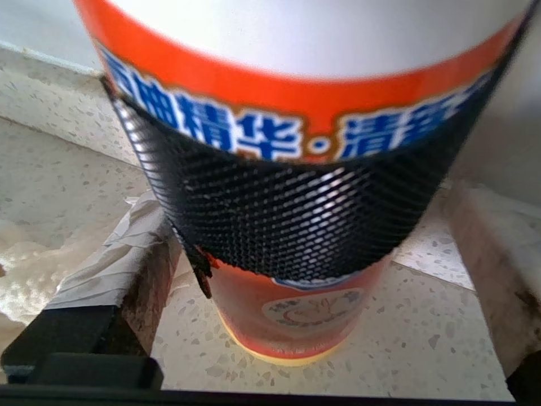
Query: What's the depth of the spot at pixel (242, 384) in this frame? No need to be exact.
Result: It's 142 millimetres away.
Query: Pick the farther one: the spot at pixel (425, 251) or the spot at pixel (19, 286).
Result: That's the spot at pixel (425, 251).
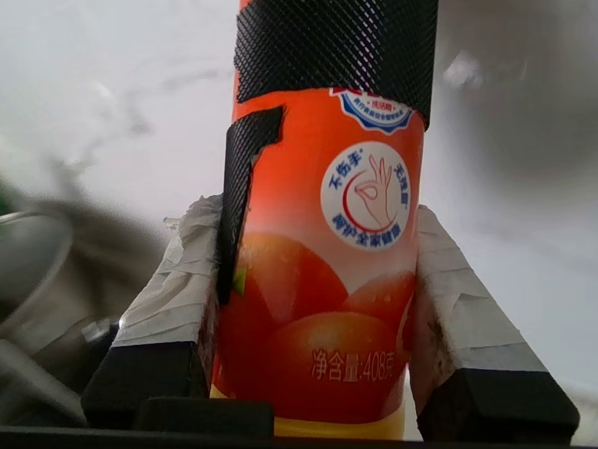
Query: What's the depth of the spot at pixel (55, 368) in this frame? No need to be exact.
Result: It's 335 millimetres away.
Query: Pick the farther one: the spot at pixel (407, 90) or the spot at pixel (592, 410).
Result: That's the spot at pixel (592, 410).
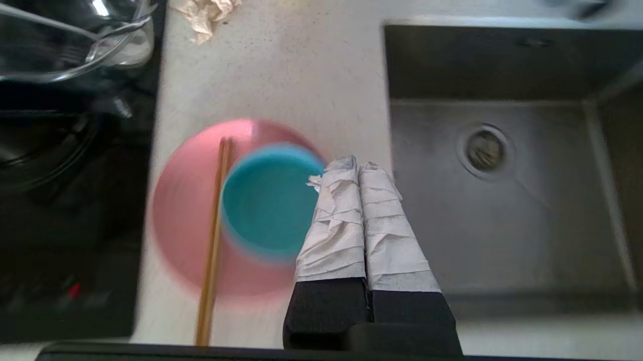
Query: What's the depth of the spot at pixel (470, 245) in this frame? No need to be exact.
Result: It's 595 millimetres away.
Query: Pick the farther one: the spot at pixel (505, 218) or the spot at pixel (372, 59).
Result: That's the spot at pixel (505, 218).
